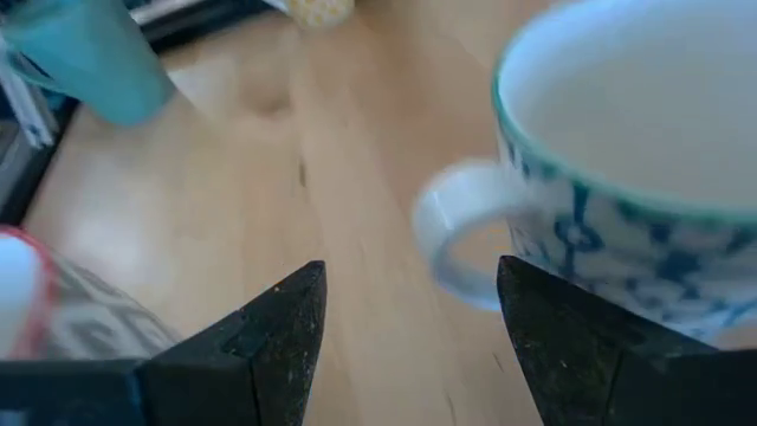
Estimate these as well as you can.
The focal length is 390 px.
how do i move the hand so it points straight at the handle at x=474, y=194, left/right and up/down
In mm, please. 14 to the right and 26 up
Across and up/down, how far is the light blue mug at x=79, y=37 from where the TCP is pointing in mm? 242 to the left and 79 up
Compute the distance along the gripper's forward axis from the finger tips to the light blue mug at x=79, y=37. In mm, please. 228
